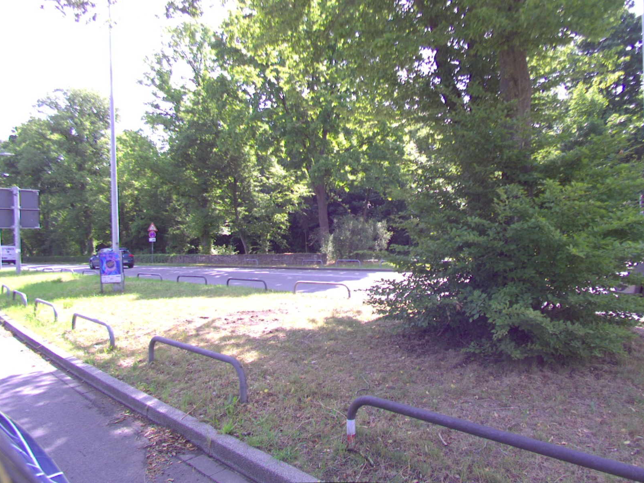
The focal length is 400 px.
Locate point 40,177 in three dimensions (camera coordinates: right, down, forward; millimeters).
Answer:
(-36416, -8078, 53852)

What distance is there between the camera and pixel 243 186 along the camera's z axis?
33.2 meters

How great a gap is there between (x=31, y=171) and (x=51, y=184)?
299cm

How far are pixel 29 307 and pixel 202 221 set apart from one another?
1119 inches

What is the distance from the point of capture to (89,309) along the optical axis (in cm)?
887

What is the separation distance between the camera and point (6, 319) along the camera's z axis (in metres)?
8.63

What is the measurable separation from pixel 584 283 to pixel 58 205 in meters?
59.3

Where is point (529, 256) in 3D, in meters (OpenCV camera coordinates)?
(2.04, 0.15, 3.85)

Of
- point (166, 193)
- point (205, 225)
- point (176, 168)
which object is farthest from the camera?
point (166, 193)

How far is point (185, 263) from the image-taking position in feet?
116

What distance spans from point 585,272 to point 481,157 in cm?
165

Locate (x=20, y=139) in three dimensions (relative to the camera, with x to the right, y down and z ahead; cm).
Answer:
(-4009, -1321, 5540)

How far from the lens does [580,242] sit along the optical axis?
3.43 m

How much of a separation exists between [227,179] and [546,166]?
2850 cm

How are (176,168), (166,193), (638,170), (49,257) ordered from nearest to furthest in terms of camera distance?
(638,170)
(176,168)
(166,193)
(49,257)

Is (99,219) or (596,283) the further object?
(99,219)

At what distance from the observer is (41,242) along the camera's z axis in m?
63.7

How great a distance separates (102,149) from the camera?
5101 centimetres

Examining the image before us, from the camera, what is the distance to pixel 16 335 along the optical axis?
7347mm

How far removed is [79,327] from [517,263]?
715cm

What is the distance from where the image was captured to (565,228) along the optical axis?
3.33 metres

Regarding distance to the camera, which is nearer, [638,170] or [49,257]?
[638,170]

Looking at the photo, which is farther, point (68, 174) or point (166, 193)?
point (68, 174)
